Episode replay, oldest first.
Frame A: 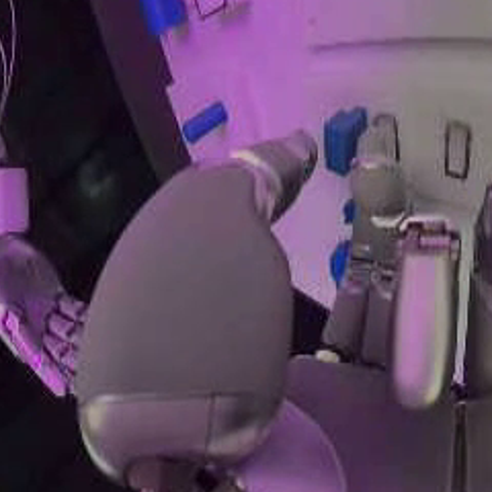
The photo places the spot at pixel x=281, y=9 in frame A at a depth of 13.9 cm.
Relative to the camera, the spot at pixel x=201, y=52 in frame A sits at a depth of 22.3 cm.
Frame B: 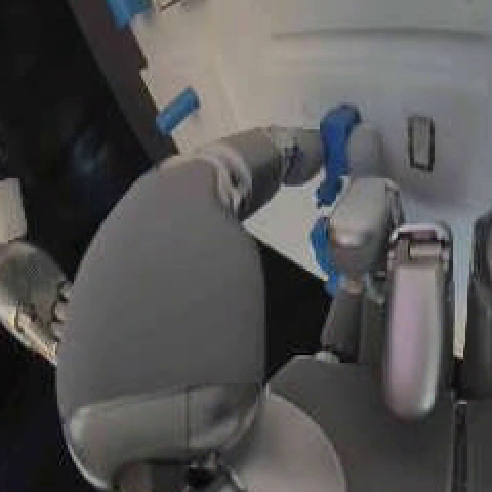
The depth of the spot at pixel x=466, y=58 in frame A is 7.8 cm.
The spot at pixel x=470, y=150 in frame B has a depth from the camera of 8.7 cm.
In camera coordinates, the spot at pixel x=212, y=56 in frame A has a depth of 21.4 cm.
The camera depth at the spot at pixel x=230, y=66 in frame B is 17.4 cm.
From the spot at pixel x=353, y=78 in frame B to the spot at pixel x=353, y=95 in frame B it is 0.7 cm.
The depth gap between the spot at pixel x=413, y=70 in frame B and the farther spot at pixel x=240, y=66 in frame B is 8.0 cm.
